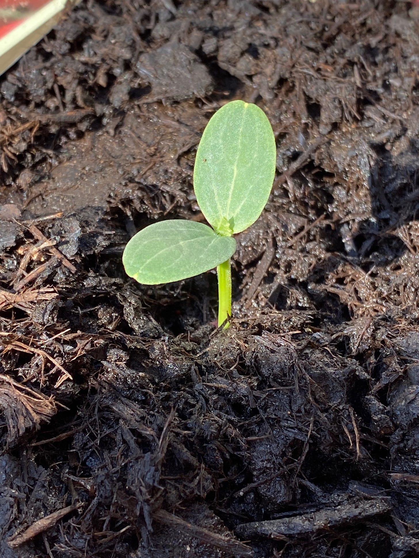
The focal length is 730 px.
Q1. How much extra depth does the surface at (54,120) have over the green stem near (224,292)?
A1. 3.9 centimeters

Q2. dist the oval green leaf near (234,167) to the green seedling sprout near (218,201)?
A2. 1.1 centimeters

Q3. What is the Euclidean distance between the green stem near (224,292) and the surface at (193,231)?
A3. 2.4 centimeters

Q4. Between the oval green leaf near (234,167) and the surface at (30,14), which is further from where the shot was taken?
A4. The surface at (30,14)

Q5. depth of the green seedling sprout near (218,201)
A5. 20.7 centimeters

Q6. What's the distance to the surface at (193,231) from the camera position?
A6. 19.9 centimeters

Q7. Is the surface at (29,197) less than 10 centimeters from the camera?
A7. No

